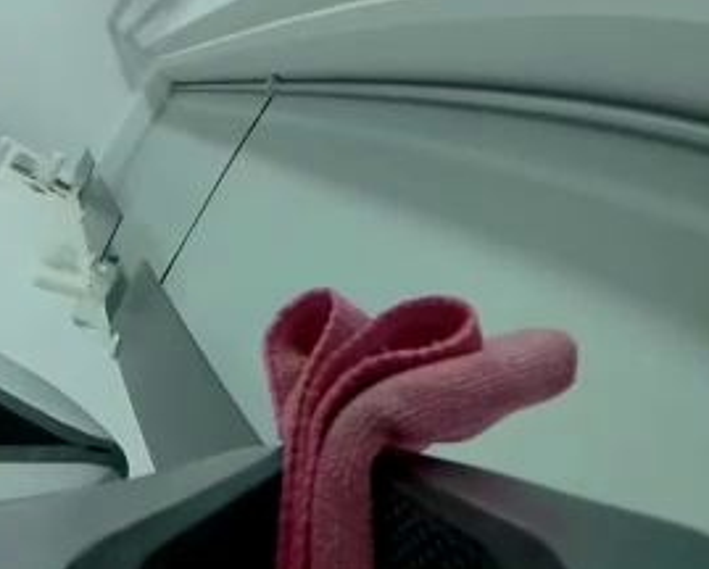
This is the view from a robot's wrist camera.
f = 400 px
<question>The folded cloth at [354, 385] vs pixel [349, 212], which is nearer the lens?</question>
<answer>The folded cloth at [354, 385]</answer>
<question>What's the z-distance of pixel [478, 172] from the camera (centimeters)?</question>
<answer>82.9 centimeters</answer>
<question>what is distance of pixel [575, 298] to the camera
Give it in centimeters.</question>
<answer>63.5 centimeters</answer>
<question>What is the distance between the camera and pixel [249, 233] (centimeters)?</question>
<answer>124.4 centimeters</answer>
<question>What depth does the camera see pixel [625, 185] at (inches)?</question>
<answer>24.9 inches</answer>
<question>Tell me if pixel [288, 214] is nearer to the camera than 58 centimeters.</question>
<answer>Nope</answer>
